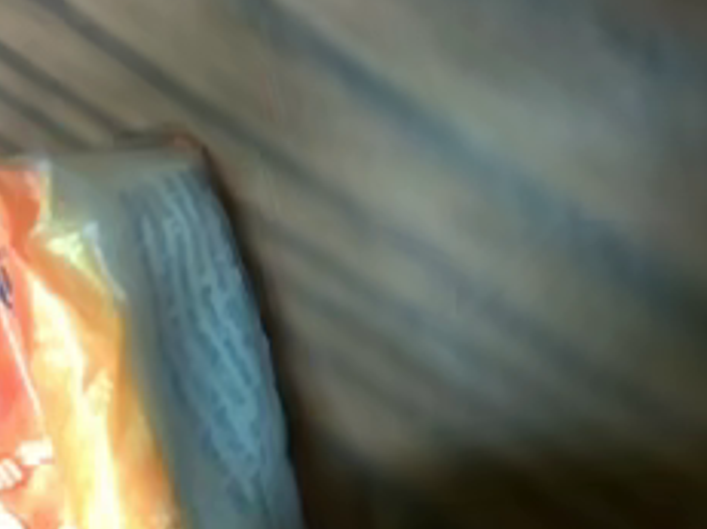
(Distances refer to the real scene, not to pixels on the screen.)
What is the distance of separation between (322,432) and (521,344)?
0.021m

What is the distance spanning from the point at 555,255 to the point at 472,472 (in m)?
0.021

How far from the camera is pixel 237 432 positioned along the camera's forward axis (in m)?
0.089

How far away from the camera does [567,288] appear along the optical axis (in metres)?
0.084

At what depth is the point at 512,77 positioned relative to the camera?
83 millimetres

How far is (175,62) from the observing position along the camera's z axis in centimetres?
9.2

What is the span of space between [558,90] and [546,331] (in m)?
0.020

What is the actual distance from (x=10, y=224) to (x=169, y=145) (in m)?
0.018

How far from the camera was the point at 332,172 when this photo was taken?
0.293ft

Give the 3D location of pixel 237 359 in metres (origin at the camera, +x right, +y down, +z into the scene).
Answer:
(-0.011, 0.009, 0.091)

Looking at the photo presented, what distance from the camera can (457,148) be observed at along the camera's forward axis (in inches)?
3.35

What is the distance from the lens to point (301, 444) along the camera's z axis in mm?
96

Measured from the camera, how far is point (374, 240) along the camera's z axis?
0.089m

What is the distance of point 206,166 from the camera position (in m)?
0.093

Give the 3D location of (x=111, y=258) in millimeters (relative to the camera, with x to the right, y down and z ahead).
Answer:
(-21, 0, 83)

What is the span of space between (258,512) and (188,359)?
0.016 meters

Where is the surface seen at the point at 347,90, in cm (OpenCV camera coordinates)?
(-0.1, -1.5, 8.7)

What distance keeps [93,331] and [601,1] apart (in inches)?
1.86
